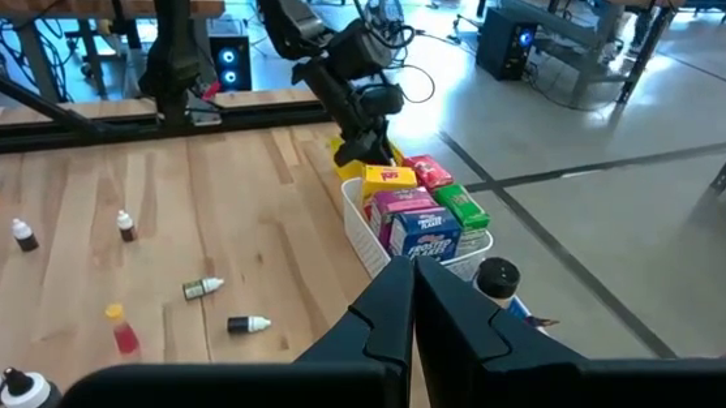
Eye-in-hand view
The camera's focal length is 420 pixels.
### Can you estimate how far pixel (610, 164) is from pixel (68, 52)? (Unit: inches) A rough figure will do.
Around 144 in, point to point.

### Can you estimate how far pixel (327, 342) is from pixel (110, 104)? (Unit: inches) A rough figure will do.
Around 39 in, point to point.

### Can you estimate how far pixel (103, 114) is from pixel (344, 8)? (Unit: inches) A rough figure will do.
Around 171 in, point to point.

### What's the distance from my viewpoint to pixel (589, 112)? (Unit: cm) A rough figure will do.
312 cm or so.

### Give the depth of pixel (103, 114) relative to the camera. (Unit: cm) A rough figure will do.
Roughly 86 cm.

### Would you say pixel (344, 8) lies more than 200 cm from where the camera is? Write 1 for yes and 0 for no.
1

